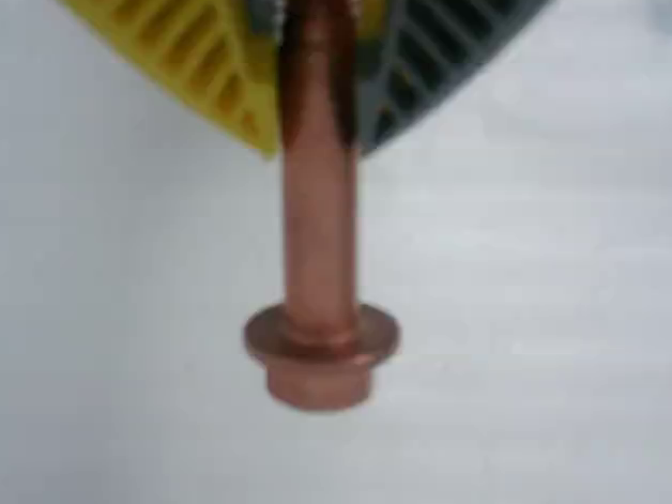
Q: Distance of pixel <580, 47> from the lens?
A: It's about 24.6 centimetres away.
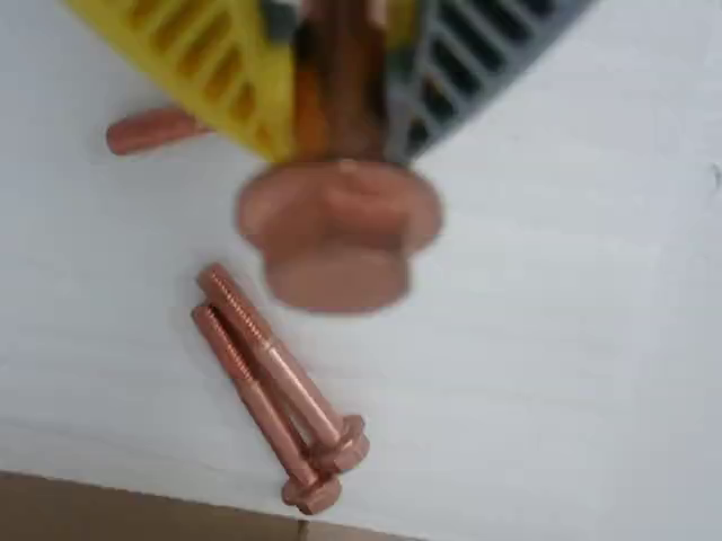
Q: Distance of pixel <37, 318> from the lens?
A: It's about 21.6 centimetres away.
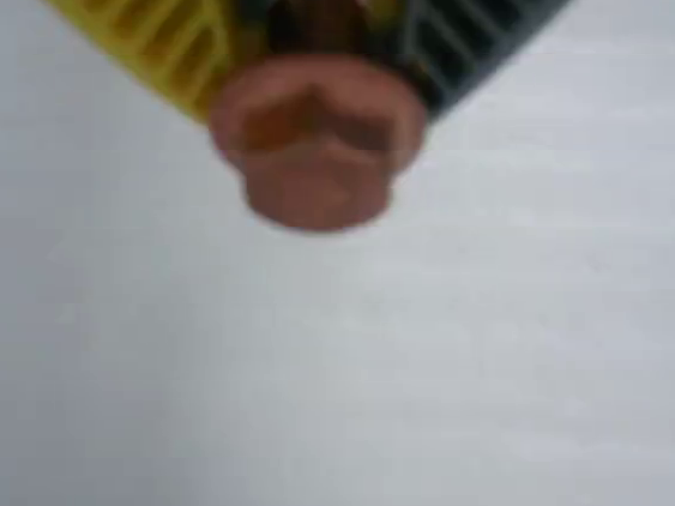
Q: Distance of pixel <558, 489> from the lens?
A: It's about 24.1 centimetres away.
